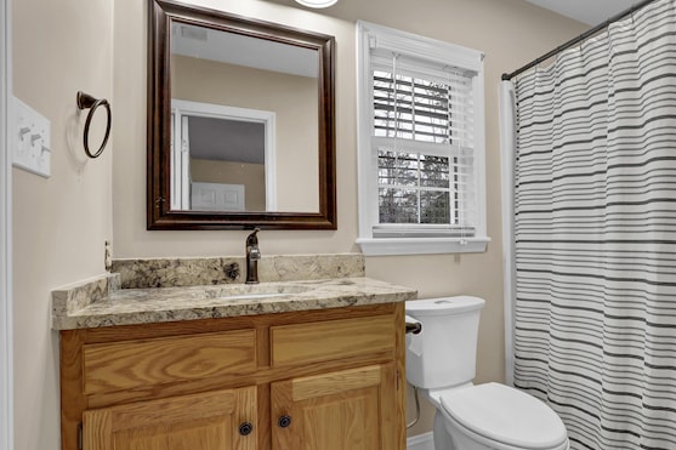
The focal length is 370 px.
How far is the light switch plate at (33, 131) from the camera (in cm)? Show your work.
Edge pixels: (13, 96), (48, 176)
Physical size ~ 18.1 cm
Size in pixels = sqrt((48 - 13)**2 + (176 - 96)**2) = 87 px
Depth = focal length * physical size / size in pixels = 370 * 18.1 / 87 = 77.0 cm
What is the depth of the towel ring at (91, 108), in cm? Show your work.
Edge pixels: (85, 92), (94, 159)
Physical size ~ 19.2 cm
Size in pixels = sqrt((94 - 85)**2 + (159 - 92)**2) = 68 px
Depth = focal length * physical size / size in pixels = 370 * 19.2 / 68 = 104.5 cm
